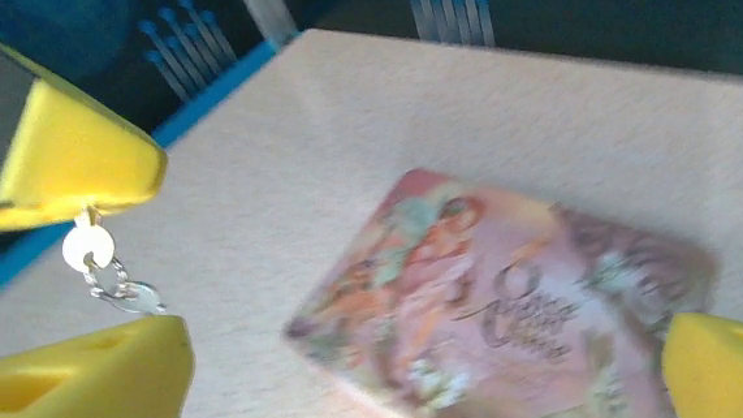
If the tin at (506,302) slid sideways at a constant speed, which way, left or right, would get it out of the photo later?
Options: left | right
=> left
For someone being photographed and looking back at this camera, is the tin at (506,302) on their right or left?
Options: left | right
=> left
